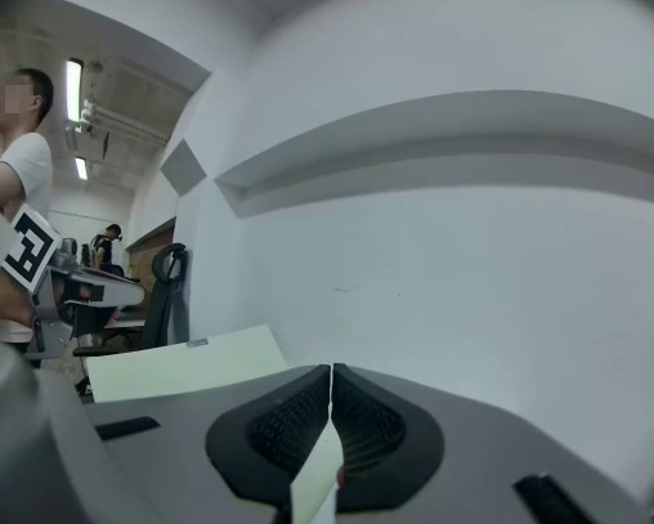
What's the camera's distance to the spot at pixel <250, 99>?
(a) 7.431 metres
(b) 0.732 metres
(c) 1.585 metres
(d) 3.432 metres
b
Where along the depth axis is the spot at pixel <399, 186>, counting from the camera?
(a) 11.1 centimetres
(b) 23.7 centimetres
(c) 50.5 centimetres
c
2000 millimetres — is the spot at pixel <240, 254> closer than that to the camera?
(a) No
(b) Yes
b
